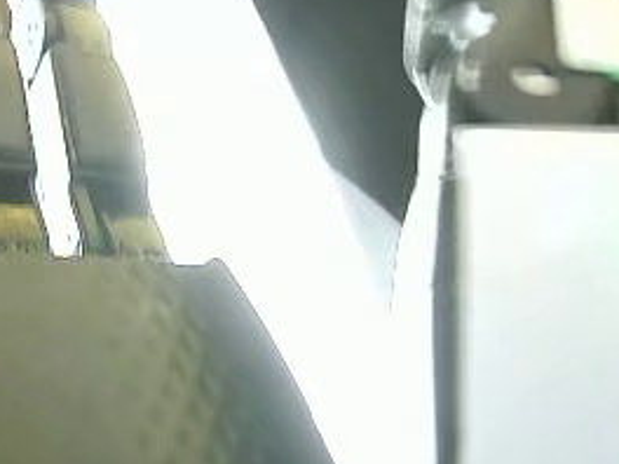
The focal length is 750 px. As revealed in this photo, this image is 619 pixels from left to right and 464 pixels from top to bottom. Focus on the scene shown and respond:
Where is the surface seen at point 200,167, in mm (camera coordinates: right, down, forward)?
(-63, -38, 430)

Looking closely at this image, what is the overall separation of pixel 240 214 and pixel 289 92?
80 mm

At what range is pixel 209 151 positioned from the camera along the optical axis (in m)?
0.429

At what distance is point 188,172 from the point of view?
1.395 feet

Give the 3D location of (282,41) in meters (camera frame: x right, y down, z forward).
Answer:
(-0.016, -0.112, 0.439)

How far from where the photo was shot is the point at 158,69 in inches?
15.28

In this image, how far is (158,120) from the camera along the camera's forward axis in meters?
0.399

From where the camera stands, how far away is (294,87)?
45.8 cm

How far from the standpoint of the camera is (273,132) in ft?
1.494

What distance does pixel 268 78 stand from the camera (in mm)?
438

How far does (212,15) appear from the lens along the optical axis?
39.9 centimetres

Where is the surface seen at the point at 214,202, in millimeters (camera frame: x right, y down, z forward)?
(-57, -18, 446)

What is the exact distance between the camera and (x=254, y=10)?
16.35 inches
